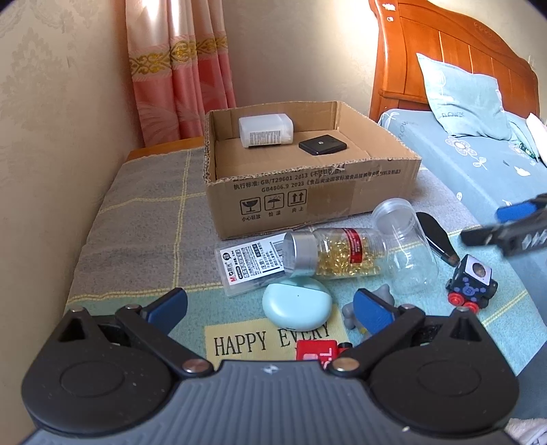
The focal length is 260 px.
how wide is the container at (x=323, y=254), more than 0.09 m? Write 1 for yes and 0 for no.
0
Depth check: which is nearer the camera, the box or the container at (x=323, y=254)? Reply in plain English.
The container is closer.
